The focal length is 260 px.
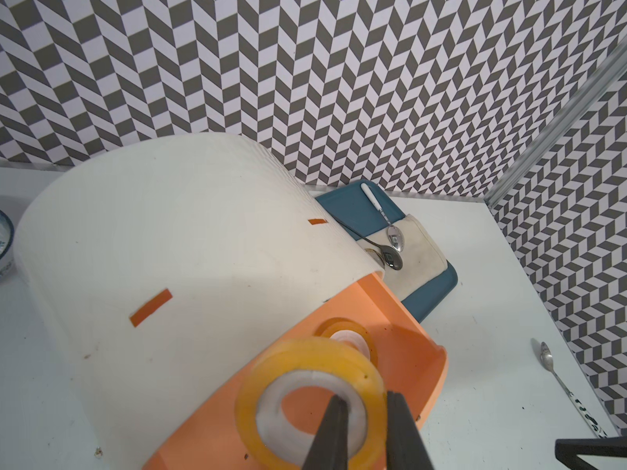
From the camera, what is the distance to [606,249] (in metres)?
0.463

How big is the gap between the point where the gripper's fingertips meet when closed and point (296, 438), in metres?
0.028

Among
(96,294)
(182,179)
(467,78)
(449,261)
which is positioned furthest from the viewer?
(449,261)

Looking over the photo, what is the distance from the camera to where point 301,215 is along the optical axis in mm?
207

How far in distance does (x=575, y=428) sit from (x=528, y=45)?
636 mm

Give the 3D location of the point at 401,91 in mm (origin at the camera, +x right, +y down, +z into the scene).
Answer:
(162, -240, 466)

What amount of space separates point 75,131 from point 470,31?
2.051ft

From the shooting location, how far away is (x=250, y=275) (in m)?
0.161

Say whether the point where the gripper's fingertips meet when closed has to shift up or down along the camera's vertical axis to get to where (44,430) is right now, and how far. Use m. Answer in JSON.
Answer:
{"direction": "down", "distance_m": 0.130}

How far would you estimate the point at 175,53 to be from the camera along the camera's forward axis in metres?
0.398

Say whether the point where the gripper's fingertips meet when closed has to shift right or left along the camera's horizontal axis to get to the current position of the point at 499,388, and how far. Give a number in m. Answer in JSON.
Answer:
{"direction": "right", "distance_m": 0.308}

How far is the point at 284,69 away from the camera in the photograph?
1.391 ft

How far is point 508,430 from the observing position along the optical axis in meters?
0.365

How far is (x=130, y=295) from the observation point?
6.25 inches

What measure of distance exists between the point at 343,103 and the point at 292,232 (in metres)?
0.361

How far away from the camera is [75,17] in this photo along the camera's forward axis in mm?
366

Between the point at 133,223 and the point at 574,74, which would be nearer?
the point at 133,223

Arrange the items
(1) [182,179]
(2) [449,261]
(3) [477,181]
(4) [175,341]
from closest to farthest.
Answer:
1. (4) [175,341]
2. (1) [182,179]
3. (2) [449,261]
4. (3) [477,181]

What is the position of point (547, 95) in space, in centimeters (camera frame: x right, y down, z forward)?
(48.9, -27.6, 49.8)

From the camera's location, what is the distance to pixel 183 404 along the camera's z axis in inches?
5.22

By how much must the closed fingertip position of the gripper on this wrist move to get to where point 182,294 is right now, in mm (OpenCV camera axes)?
(-84, -24, 63)

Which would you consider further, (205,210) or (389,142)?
(389,142)

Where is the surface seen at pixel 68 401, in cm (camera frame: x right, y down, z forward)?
(-25.9, 16.9, 31.7)

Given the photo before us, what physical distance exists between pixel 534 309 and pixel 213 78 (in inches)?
29.05

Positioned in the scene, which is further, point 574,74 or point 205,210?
point 574,74

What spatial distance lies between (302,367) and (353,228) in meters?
0.466

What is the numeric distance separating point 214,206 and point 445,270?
1.558 feet
